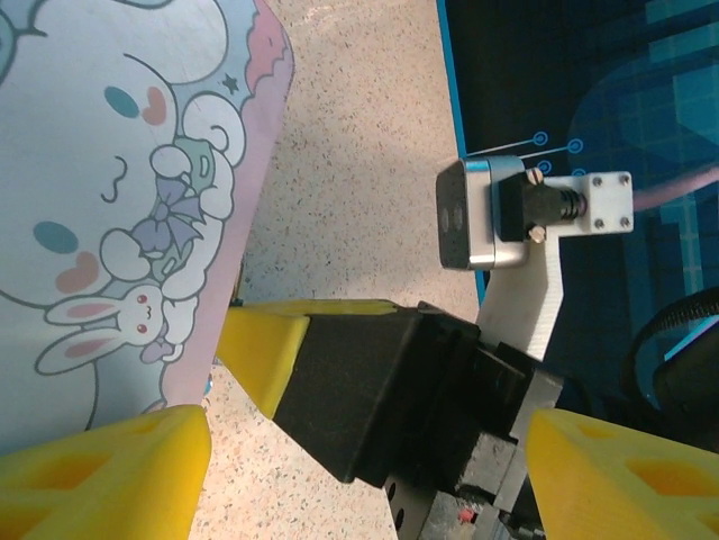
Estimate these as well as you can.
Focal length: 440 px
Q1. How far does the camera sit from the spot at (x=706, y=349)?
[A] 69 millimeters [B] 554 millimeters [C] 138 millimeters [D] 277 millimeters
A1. C

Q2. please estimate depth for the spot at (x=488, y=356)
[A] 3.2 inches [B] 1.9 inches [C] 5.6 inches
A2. C

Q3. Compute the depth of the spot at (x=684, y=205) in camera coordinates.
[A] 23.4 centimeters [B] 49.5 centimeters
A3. B

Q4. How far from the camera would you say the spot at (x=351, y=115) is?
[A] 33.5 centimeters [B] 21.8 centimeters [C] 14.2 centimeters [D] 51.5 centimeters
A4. A

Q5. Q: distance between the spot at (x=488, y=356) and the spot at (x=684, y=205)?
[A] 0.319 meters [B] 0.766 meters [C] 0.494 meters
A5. C

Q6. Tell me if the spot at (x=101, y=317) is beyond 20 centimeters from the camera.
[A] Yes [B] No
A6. B

